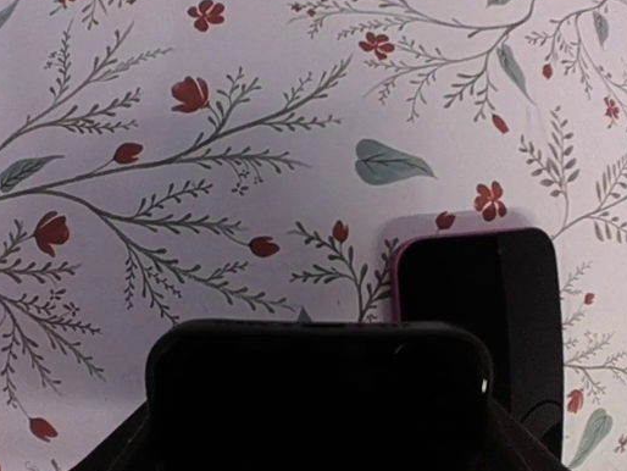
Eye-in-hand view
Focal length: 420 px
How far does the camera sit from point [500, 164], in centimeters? approximately 16.2 cm
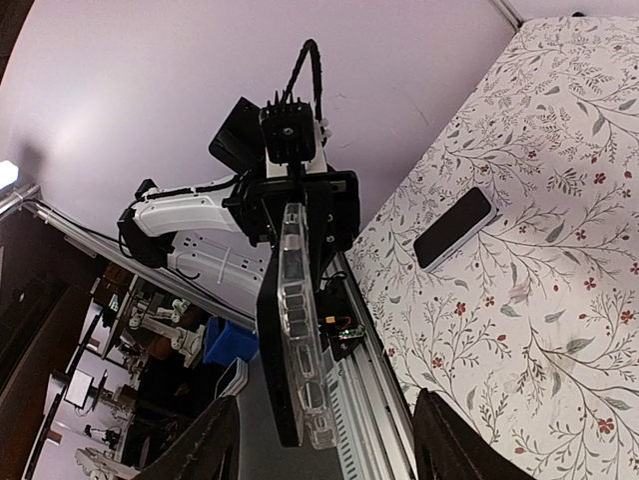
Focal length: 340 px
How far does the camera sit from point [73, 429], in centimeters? approximately 247.6 cm
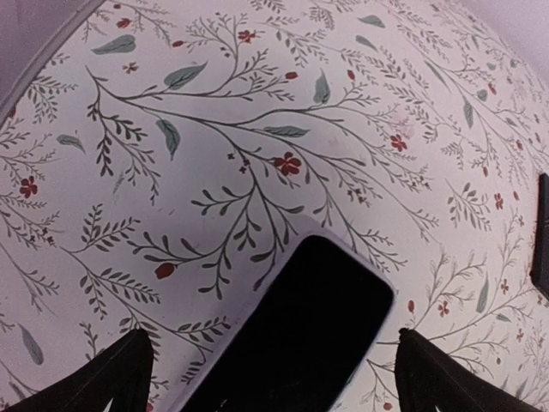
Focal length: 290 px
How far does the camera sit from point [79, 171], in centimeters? approximately 14.6 cm
